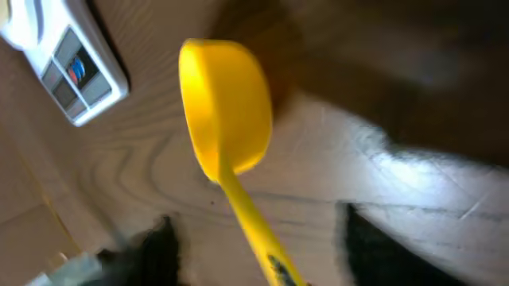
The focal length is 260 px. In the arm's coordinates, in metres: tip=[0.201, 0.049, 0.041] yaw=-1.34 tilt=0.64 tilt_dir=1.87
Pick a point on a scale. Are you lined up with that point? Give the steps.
Scale: at (50, 28)
Where the gripper would land if lowered straight down: (318, 167)
Error right in the image ~ -0.234 m
Error up in the image ~ 0.061 m
Image right, in the arm's axes = (cos(yaw), sin(yaw)) = (cos(-1.34), sin(-1.34)) = (0.229, -0.973)
Image up, in the arm's axes = (-sin(yaw), cos(yaw)) = (0.973, 0.229)
Move = error right * image right + error up * image up = -0.234 * (0.229, -0.973) + 0.061 * (0.973, 0.229) = (0.006, 0.242) m
Goal = tip + move = (0.201, 0.049) + (0.006, 0.242) = (0.207, 0.291) m
Length of the move = sqrt(0.006**2 + 0.242**2) = 0.242 m
Lined up (within 0.02 m)? 0.242 >= 0.02, so no
